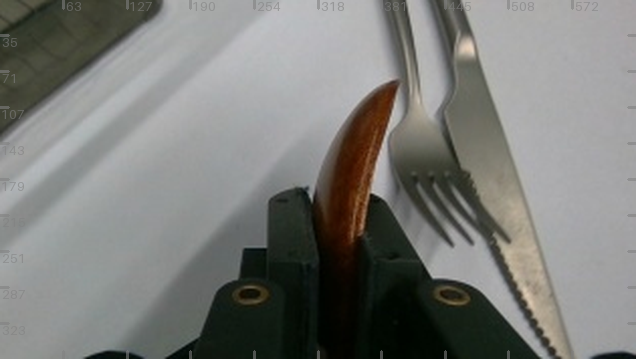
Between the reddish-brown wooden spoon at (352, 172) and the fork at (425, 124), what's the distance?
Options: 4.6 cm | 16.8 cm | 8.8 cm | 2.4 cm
8.8 cm

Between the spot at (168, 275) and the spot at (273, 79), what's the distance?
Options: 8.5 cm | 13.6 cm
8.5 cm

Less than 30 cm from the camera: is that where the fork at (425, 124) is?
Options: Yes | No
Yes

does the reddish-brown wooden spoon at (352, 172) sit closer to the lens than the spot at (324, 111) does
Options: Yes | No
Yes

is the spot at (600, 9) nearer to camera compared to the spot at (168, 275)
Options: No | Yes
No

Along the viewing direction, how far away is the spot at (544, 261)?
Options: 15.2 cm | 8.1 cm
15.2 cm

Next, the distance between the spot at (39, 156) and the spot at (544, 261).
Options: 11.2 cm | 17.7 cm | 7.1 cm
17.7 cm

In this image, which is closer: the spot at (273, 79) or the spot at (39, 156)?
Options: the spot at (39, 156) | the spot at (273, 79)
the spot at (39, 156)

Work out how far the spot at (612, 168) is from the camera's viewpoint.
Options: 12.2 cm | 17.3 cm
17.3 cm

